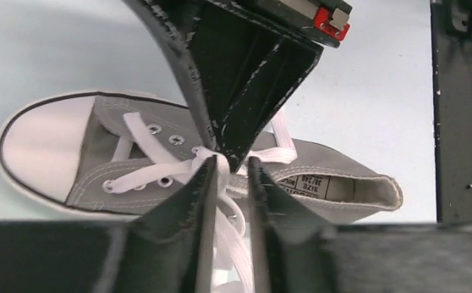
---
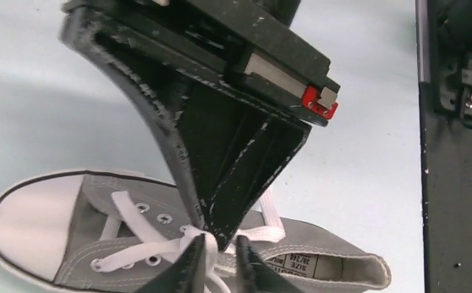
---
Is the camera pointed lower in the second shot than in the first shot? No.
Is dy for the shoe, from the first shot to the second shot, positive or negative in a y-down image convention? Positive.
